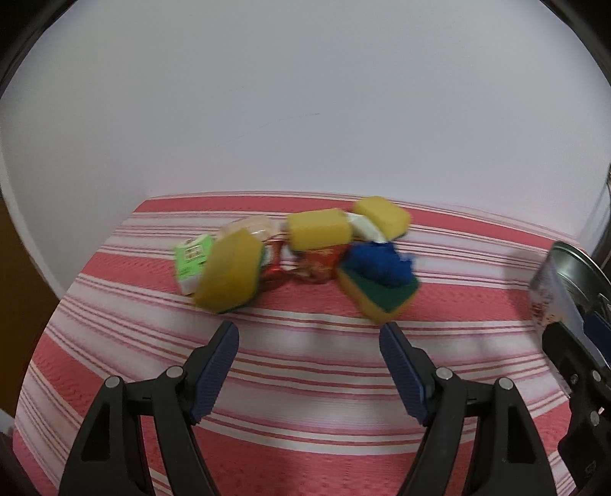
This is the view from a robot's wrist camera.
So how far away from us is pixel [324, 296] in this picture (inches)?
Roughly 8.7 in from the viewpoint.
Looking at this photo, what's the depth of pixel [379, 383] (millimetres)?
It's 156 mm away.
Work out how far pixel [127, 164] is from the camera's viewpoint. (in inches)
About 14.5 in from the camera.
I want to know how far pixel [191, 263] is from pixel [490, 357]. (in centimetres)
Just about 31.2 cm.
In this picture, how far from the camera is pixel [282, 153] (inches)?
About 13.8 in from the camera.
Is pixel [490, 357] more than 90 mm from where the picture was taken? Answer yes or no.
yes
